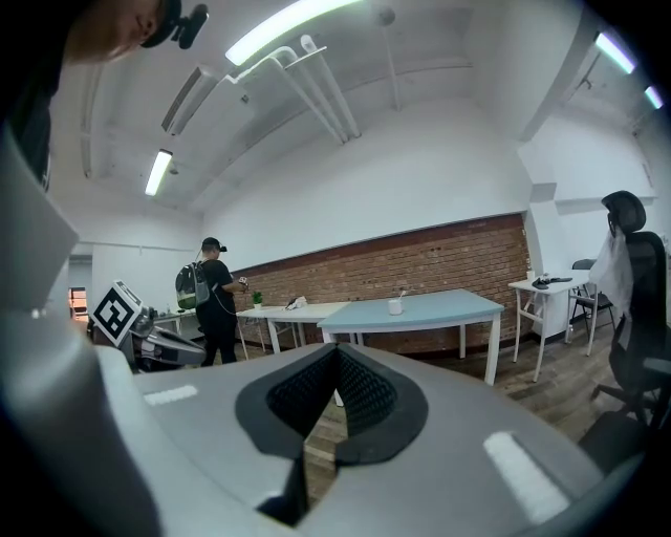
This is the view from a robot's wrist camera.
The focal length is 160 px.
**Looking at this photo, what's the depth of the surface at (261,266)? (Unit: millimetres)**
2354 millimetres

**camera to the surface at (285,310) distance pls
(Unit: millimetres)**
1688 millimetres

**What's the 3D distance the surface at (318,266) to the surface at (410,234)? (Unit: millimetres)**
1114 millimetres

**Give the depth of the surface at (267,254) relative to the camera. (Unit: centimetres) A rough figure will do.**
210 centimetres

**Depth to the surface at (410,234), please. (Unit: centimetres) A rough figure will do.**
150 centimetres

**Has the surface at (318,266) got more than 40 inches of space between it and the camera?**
Yes

